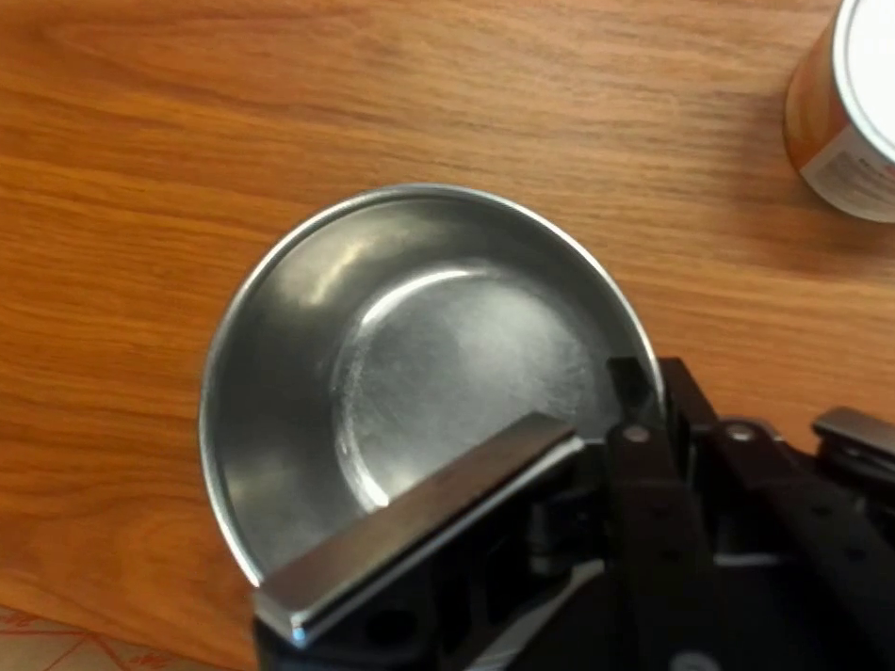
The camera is 0.24 metres above the table.
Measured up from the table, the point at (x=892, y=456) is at 0.12 metres.
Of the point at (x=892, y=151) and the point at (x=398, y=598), the point at (x=398, y=598) is higher.
